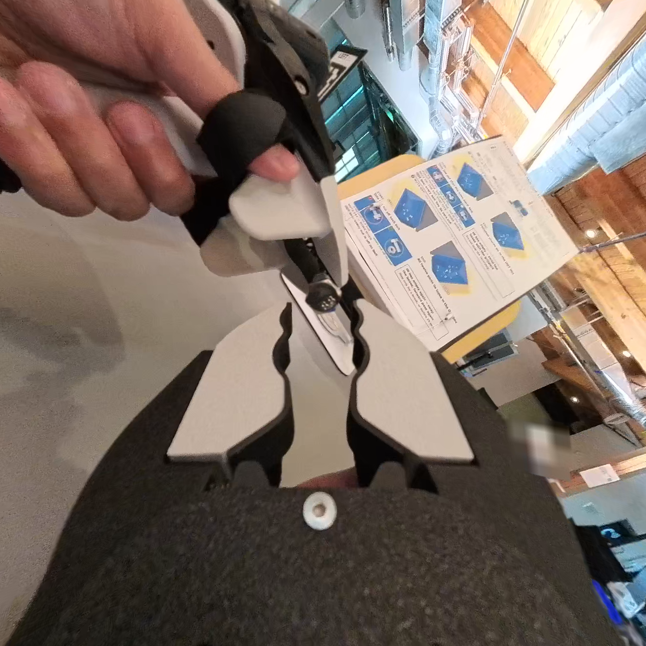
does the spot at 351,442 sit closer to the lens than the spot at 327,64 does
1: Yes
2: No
1
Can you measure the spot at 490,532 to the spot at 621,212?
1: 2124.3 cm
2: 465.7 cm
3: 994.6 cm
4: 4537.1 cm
2
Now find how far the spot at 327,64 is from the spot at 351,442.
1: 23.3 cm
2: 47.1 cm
1
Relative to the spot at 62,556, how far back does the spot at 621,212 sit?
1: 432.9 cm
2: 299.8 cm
2
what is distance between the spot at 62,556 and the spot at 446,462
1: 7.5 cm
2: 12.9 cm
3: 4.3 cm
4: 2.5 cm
1
